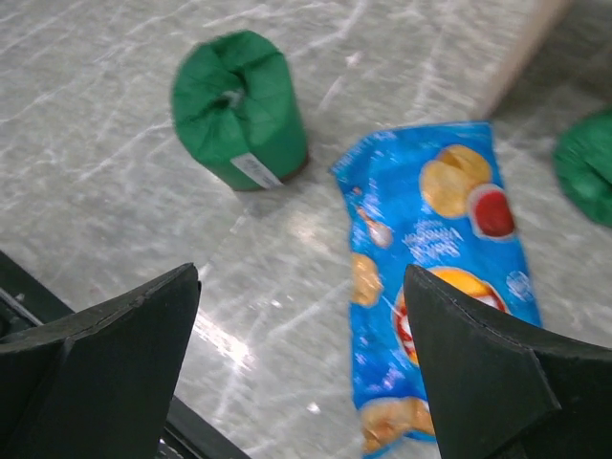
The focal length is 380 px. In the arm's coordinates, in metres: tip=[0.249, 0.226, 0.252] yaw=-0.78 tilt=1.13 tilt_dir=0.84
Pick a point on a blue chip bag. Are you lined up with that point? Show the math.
Blue chip bag: pixel (442, 245)
Where the gripper would land, going straight down: (339, 305)
Gap right in the picture: about 0.098 m
Gap up in the picture: about 0.053 m
Picture right, in the arm's axes = (cos(yaw), sin(yaw)) = (cos(-0.78), sin(-0.78)) = (0.711, -0.703)
Picture up, in the arm's axes = (-sin(yaw), cos(yaw)) = (0.703, 0.711)
Move = gap right * picture right + gap up * picture up = 0.098 * (0.711, -0.703) + 0.053 * (0.703, 0.711) = (0.107, -0.031) m
Goal = tip + move = (0.249, 0.226) + (0.107, -0.031) = (0.356, 0.195) m
Distance to move = sqrt(0.107^2 + (-0.031)^2) = 0.111 m
Lined up (within 0.02 m)? 0.111 >= 0.02, so no
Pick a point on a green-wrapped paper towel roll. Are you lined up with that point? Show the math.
Green-wrapped paper towel roll: pixel (239, 110)
Where the gripper would land, going straight down: (339, 305)
Gap right in the picture: about -0.072 m
Gap up in the picture: about 0.154 m
Picture right, in the arm's axes = (cos(yaw), sin(yaw)) = (cos(-0.78), sin(-0.78)) = (0.711, -0.703)
Picture up, in the arm's axes = (-sin(yaw), cos(yaw)) = (0.703, 0.711)
Move = gap right * picture right + gap up * picture up = -0.072 * (0.711, -0.703) + 0.154 * (0.703, 0.711) = (0.057, 0.160) m
Goal = tip + move = (0.249, 0.226) + (0.057, 0.160) = (0.306, 0.386) m
Distance to move = sqrt(0.057^2 + 0.160^2) = 0.170 m
Lined up (within 0.02 m)? 0.170 >= 0.02, so no
